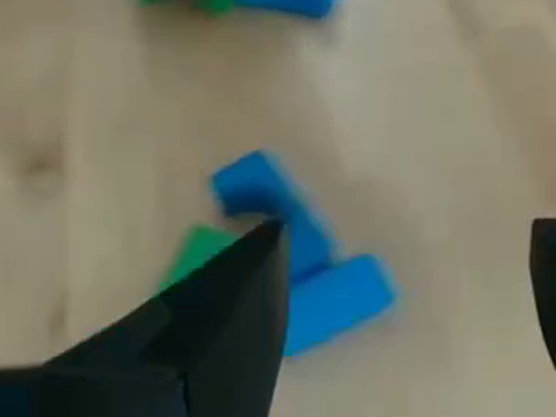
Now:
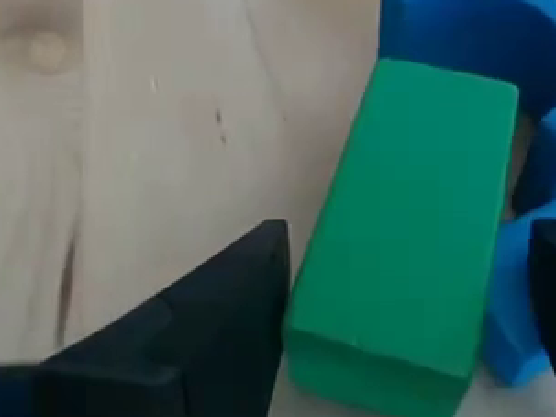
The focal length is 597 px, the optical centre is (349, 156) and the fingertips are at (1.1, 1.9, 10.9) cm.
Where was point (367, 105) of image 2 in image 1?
[189, 254]
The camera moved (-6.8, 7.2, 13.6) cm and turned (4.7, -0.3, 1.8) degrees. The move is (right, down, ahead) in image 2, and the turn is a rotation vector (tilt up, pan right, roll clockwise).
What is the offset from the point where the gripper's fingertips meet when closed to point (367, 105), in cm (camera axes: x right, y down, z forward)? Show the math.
In image 1: (189, 254)
Lens distortion: small
Without the rotation = (189, 254) rotated by (-4.7, 0.3, -1.8) degrees = (194, 310)
Parallax in y = 310 - 105 = 205 px
Pixels from centre = 310 - 156 = 154 px
Depth = (focal length × move down - pixels from centre × move ahead) / parallax = (597 × 7.2 - 154 × 13.6) / 205 = (4298.4 - 2094.4) / 205 = 2204 / 205 = 10.8 cm
Right of the camera = (x - centre x) × depth / focal length = (367 - 349) × 10.8 / 597 = 0.3 cm
Down from the camera = (y - centre y) × depth / focal length = (105 - 156) × 10.8 / 597 = -0.9 cm
Offset = (right, down, depth) - fingertips = (0.3, -0.9, 10.8) - (1.1, 1.9, 10.9) = (-0.8, -2.8, -0.1) cm
Would the fingertips close on that exact spot? no
